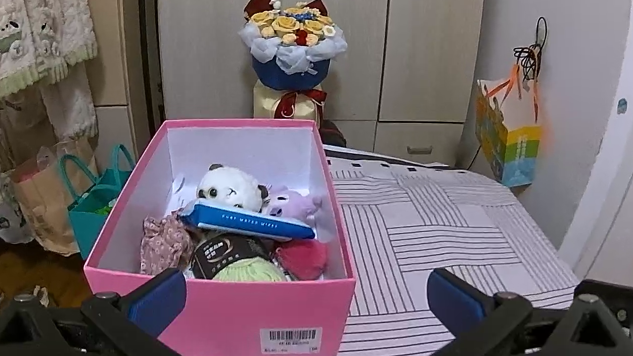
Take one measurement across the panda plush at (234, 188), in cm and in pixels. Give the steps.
Actual span ~ 7.9 cm
Edges: (200, 182), (268, 194)
Apparent span = sqrt((268 - 200)**2 + (194 - 182)**2) = 69 px
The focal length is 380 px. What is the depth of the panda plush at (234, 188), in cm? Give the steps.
Depth = focal length * actual span / apparent span = 380 * 7.9 / 69 = 43.5 cm
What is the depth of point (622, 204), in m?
0.680
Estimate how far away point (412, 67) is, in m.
1.183
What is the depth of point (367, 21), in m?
1.095
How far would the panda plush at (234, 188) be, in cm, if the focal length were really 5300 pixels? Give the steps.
Depth = focal length * actual span / apparent span = 5300 * 7.9 / 69 = 606.8 cm
